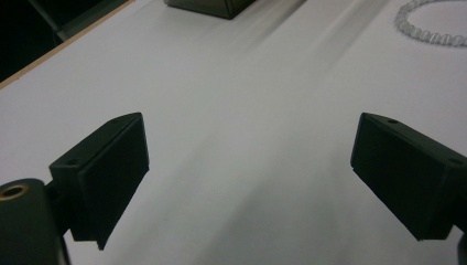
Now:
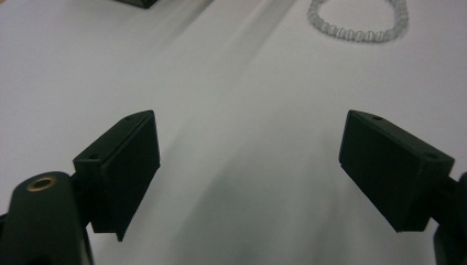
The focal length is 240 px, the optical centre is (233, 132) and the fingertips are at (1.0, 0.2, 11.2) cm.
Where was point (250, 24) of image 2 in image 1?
[333, 32]
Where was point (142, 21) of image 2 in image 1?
[223, 32]
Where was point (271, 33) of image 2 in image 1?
[356, 40]
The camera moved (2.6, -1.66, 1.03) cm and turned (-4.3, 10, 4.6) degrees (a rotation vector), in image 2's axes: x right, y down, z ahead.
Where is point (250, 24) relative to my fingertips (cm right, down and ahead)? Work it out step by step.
Match in image 1: (333, 32)
Lens distortion: small
With the camera's turn undone = (333, 32) rotated by (4.3, -10, -4.6) degrees = (281, 10)
Shift in x = 281 - 250 = 31 px
Pixels from centre = 281 - 233 = 48 px
Depth = (focal length * move right - pixels from centre * move ahead) / shift = (240 * 2.6 - 48 * 1.03) / 31 = (624 - 49.44) / 31 = 574.56 / 31 = 18.5 cm
Right of the camera = (x - centre x) * depth / focal length = (250 - 233) * 18.5 / 240 = 1.3 cm
Down from the camera = (y - centre y) * depth / focal length = (24 - 132) * 18.5 / 240 = -8.3 cm
From the fingertips = (right, down, depth) - fingertips = (1.3, -8.3, 18.5) - (1.0, 0.2, 11.2) = (0.3, -8.5, 7.3) cm
If I closed now, would that point be between the fingertips? no
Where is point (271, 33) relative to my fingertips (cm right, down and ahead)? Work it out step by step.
Match in image 1: (356, 40)
Lens distortion: small
With the camera's turn undone = (356, 40) rotated by (4.3, -10, -4.6) degrees = (302, 18)
Shift in x = 302 - 271 = 31 px
Pixels from centre = 302 - 233 = 69 px
Depth = (focal length * move right - pixels from centre * move ahead) / shift = (240 * 2.6 - 69 * 1.03) / 31 = (624 - 71.07) / 31 = 552.93 / 31 = 17.8 cm
Right of the camera = (x - centre x) * depth / focal length = (271 - 233) * 17.8 / 240 = 2.8 cm
Down from the camera = (y - centre y) * depth / focal length = (33 - 132) * 17.8 / 240 = -7.3 cm
From the fingertips = (right, down, depth) - fingertips = (2.8, -7.3, 17.8) - (1.0, 0.2, 11.2) = (1.8, -7.5, 6.6) cm
If I closed now, would that point be between the fingertips? no
